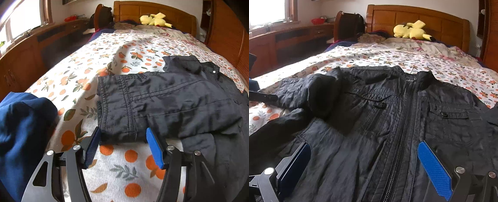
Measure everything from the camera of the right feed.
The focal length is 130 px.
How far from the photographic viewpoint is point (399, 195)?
0.428 ft

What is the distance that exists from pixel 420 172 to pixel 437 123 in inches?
5.49

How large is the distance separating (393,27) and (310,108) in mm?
1730

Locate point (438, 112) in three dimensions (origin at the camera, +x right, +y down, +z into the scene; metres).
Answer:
(0.163, 0.027, 0.303)

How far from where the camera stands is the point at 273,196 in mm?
38

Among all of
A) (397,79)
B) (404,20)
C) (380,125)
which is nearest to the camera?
(380,125)

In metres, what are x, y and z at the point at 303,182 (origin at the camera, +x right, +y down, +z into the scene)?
(-0.092, 0.109, 0.135)

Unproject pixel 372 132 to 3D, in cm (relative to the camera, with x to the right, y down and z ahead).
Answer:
(-0.1, 5.7, 23.7)

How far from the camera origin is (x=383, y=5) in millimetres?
1545

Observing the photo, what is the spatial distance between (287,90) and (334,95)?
0.17 metres

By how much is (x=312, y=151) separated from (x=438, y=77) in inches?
22.10

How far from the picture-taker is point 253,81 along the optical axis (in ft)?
1.07

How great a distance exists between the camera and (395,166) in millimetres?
171

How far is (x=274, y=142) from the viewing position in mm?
187

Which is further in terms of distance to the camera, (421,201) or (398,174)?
(398,174)

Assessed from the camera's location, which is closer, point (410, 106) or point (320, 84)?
point (320, 84)

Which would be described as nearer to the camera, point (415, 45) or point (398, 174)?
point (398, 174)

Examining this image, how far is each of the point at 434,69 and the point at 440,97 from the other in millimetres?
358

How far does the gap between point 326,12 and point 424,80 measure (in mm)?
2266

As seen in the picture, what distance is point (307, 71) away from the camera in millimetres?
495

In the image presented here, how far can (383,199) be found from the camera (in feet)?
0.41

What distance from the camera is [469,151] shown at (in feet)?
0.61

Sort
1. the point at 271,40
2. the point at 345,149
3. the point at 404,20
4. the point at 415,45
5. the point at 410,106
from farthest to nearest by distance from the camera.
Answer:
the point at 404,20 → the point at 415,45 → the point at 271,40 → the point at 410,106 → the point at 345,149
